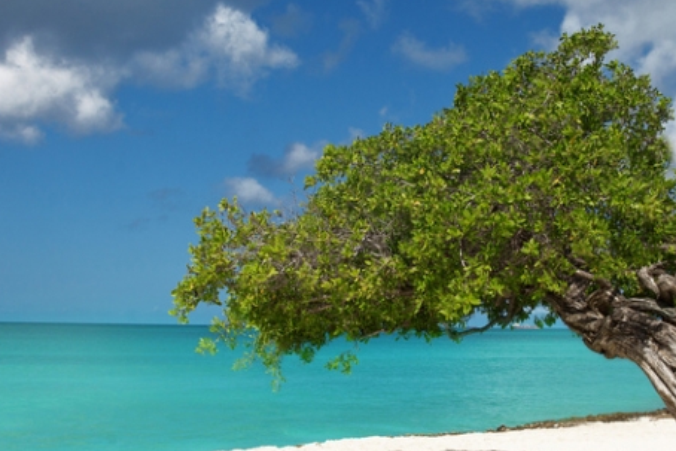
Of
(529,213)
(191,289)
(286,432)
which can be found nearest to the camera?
(529,213)

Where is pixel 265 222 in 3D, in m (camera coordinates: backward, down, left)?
(-9.88, -0.03, 0.88)

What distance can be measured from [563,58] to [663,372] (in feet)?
13.8

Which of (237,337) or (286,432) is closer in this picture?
(237,337)

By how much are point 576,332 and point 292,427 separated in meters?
20.8

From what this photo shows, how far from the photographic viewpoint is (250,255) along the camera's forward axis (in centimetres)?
954

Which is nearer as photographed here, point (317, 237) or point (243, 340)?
point (317, 237)

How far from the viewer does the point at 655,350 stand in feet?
30.3

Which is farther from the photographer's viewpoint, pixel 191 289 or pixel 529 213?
pixel 191 289

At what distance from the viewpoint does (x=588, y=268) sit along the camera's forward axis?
8.79m

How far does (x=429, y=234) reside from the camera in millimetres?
7949

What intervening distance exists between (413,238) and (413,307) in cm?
109

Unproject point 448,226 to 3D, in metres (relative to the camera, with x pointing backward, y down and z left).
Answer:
(-7.94, 0.02, -1.16)

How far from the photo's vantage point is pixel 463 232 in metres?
7.81

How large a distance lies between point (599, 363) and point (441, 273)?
68995mm

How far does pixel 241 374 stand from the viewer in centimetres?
5913

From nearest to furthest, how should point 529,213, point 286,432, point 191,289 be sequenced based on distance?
point 529,213 < point 191,289 < point 286,432

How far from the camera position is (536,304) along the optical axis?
9.65m

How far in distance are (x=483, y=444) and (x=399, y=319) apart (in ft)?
30.4

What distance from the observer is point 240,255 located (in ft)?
31.6

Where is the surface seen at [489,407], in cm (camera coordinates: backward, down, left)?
(-3577, 852, -713)

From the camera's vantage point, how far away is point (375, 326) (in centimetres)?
1024

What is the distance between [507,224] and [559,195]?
67cm
